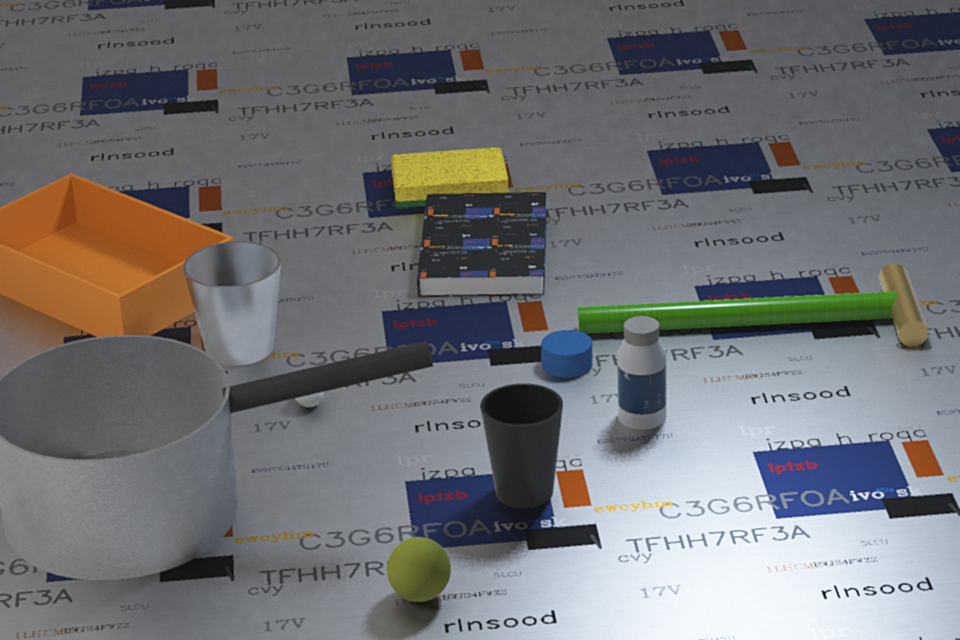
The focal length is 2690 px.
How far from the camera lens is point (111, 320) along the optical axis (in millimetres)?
2493

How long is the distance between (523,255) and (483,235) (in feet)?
0.191

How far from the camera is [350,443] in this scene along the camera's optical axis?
7.672 feet

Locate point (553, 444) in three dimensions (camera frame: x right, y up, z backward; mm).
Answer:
(60, -102, -2216)

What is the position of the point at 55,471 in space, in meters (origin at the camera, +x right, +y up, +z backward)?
(-0.334, -0.119, -2.123)

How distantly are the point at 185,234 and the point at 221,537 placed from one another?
18.71 inches

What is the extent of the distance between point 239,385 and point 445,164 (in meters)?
0.610

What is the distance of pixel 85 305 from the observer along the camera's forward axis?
2511 mm

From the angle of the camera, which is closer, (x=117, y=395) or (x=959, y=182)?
(x=117, y=395)

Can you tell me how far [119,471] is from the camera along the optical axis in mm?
2120

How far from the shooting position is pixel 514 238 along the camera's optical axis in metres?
2.614

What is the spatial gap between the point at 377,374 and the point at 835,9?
44.53 inches

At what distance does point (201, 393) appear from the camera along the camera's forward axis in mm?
2277

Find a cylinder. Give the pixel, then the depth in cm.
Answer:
[566,353], 241.2 cm

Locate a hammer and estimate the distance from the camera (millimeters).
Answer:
[776, 310], 2475 millimeters

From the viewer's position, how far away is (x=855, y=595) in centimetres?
211.5

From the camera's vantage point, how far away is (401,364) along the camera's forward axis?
219.1 centimetres

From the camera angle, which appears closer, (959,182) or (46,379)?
(46,379)

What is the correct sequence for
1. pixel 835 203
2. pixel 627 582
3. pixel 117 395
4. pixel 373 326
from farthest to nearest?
1. pixel 835 203
2. pixel 373 326
3. pixel 117 395
4. pixel 627 582
